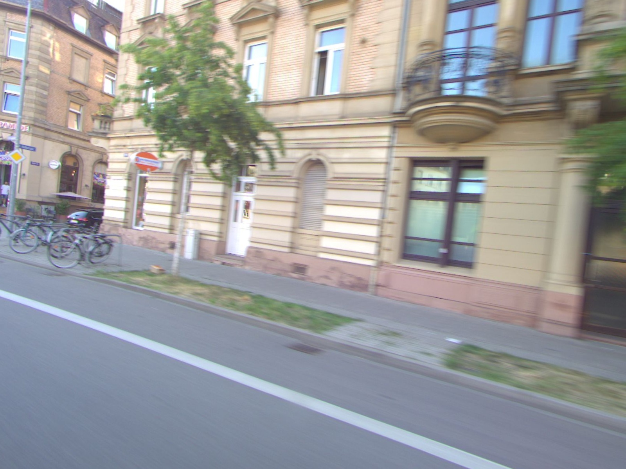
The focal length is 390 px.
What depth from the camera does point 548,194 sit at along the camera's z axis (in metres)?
7.83

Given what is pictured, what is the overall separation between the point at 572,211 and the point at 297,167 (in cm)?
727

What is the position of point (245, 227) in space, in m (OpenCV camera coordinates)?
(-2.33, -0.22, 13.56)

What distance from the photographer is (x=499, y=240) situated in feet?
27.4

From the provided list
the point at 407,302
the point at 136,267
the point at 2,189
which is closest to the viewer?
the point at 407,302

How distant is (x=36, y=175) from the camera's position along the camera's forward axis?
27.4 metres

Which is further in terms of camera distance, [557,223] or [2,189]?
[2,189]

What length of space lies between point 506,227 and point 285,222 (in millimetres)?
6284

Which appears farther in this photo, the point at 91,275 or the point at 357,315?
the point at 91,275

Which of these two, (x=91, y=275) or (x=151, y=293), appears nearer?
(x=151, y=293)

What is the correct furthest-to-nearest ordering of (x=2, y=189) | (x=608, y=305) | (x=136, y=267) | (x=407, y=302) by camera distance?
(x=2, y=189)
(x=136, y=267)
(x=407, y=302)
(x=608, y=305)

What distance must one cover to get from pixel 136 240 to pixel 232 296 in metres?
9.76

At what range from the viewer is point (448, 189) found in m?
9.29

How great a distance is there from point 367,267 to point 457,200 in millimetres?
2826

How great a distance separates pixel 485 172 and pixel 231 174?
6.99 m

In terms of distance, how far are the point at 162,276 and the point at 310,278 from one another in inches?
155

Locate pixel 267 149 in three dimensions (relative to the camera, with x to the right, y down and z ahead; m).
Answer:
(-1.18, -2.15, 10.29)

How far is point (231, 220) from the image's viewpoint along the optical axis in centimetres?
1396

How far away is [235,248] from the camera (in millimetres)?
13790

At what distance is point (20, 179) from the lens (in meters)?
26.8

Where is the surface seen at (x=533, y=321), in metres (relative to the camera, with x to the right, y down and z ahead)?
(4.58, 1.75, 7.76)

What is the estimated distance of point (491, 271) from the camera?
8382 mm

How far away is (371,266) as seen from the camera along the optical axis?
33.5 ft
